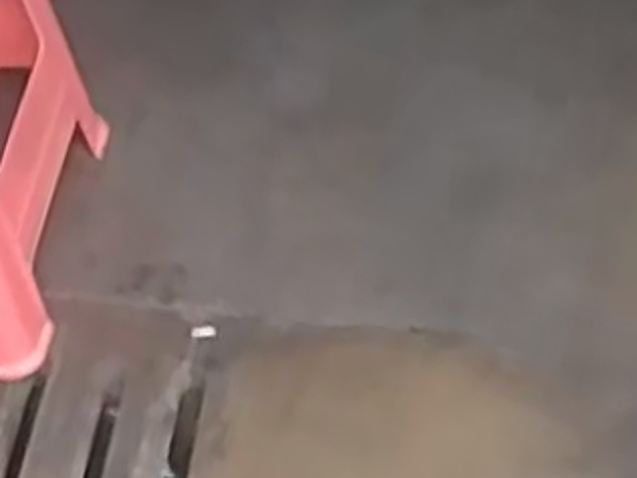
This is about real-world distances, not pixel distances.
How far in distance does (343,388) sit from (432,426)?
0.099 metres

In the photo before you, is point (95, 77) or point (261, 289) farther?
point (95, 77)

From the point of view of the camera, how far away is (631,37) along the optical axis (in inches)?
66.45

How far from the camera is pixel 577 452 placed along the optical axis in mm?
1326

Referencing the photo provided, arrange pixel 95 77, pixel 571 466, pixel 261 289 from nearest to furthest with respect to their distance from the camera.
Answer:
pixel 571 466
pixel 261 289
pixel 95 77

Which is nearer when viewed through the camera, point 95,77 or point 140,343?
point 140,343

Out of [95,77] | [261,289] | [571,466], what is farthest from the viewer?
[95,77]

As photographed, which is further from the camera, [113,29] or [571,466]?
[113,29]

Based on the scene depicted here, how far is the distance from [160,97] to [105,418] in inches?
17.32

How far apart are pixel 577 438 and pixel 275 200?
0.428 metres

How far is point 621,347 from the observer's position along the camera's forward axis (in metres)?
1.387

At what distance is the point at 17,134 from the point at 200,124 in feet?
1.131

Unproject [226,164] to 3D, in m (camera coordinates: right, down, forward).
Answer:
(-0.108, -0.088, 1.551)

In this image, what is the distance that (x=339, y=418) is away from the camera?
1366mm

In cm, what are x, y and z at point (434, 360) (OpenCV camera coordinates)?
(12.1, 12.6, 141.4)

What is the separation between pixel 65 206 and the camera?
147.5 cm

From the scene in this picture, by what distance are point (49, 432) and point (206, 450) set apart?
163 millimetres

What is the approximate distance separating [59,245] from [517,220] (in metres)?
0.530

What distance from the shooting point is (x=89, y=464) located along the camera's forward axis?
1326 millimetres

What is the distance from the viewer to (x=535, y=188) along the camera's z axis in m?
1.582

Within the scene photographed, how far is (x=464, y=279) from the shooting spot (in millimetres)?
1488

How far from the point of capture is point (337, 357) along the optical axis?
1409 mm

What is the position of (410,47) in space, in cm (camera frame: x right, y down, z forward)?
(11.9, -24.9, 171.4)
